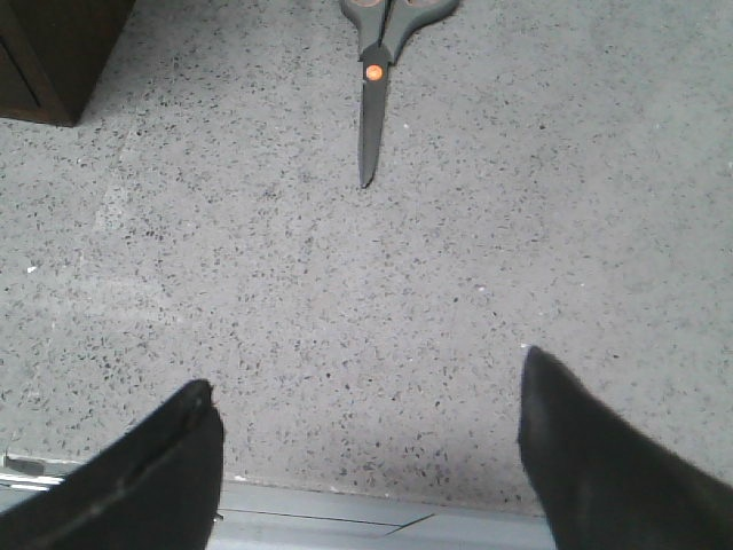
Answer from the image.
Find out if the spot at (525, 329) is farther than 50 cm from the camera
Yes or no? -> no
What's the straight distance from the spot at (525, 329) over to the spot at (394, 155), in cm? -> 12.1 cm
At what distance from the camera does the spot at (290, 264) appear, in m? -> 0.285 m
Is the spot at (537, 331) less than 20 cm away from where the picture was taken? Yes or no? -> no
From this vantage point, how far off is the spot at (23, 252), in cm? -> 27.6 cm
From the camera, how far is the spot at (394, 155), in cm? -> 32.3 cm
